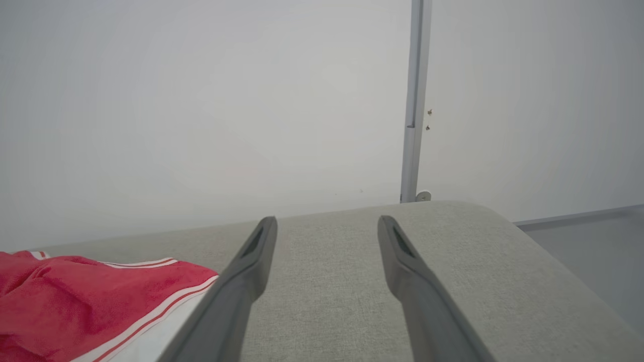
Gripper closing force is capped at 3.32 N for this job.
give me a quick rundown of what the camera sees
Two grey gripper fingers reach in from the bottom over a flat grey surface with a rounded corner. A crumpled red and white cloth lies at the left edge. Behind it are pale, plain panels with a narrow upright post between them.
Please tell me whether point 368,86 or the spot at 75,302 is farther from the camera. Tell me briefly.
Point 368,86.
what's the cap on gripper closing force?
The closing force is capped at 3.32 N.
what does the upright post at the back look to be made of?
Metal, by the look of it.
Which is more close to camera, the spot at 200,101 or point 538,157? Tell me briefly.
The spot at 200,101, it seems.
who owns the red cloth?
Can't tell from the photo.
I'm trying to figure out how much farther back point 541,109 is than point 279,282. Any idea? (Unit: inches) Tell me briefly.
Depth difference is 13.3 inches.
